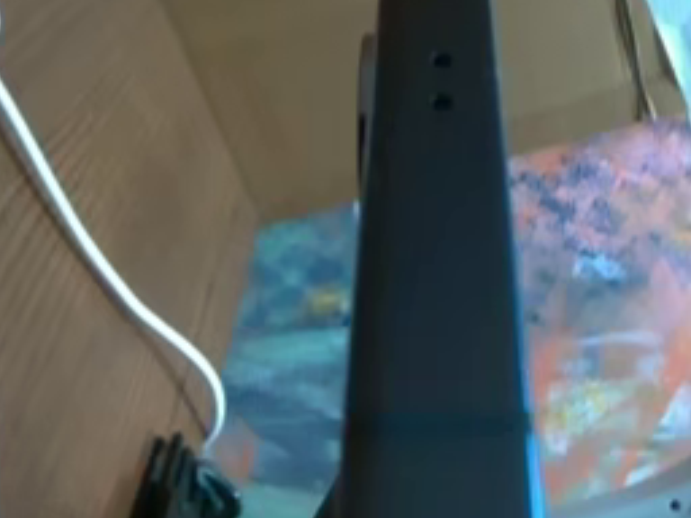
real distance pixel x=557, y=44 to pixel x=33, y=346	60 cm
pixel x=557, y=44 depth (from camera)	88 cm
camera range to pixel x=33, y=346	52 cm
